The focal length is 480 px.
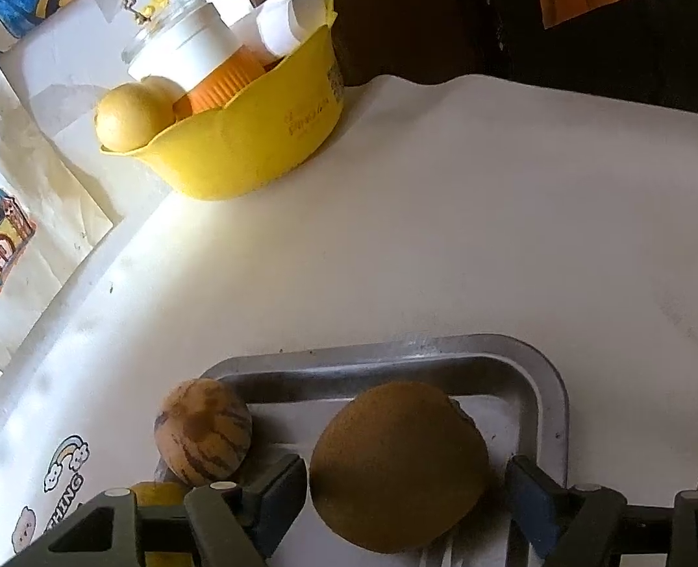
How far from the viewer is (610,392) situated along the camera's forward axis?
17.8cm

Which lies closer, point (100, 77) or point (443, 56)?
point (100, 77)

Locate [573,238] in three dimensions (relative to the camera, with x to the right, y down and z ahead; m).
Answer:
(0.117, -0.026, 0.237)

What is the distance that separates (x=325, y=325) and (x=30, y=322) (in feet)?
0.991

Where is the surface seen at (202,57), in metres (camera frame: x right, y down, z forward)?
(-0.109, -0.166, 0.317)

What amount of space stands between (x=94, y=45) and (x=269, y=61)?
181mm

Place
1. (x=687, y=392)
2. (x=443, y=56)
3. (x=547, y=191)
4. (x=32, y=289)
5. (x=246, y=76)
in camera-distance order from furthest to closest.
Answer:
(x=443, y=56)
(x=32, y=289)
(x=246, y=76)
(x=547, y=191)
(x=687, y=392)

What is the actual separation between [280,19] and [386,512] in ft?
1.124

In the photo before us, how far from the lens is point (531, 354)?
0.182m

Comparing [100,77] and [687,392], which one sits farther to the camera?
[100,77]

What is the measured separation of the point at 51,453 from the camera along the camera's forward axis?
0.310m

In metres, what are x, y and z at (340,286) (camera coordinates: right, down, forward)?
(-0.005, 0.002, 0.283)

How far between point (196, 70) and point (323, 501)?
0.304 meters

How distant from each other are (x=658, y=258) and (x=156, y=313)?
0.332 metres

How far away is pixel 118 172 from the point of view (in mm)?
429

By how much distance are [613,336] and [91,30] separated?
477 mm

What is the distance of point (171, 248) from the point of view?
39.5 cm

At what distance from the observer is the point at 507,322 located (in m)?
0.222

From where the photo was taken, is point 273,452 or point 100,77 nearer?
point 273,452

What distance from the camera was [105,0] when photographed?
0.359 m

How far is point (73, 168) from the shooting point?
1.293ft

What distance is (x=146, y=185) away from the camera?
1.487 feet

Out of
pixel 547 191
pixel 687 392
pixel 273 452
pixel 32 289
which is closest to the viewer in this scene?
pixel 687 392
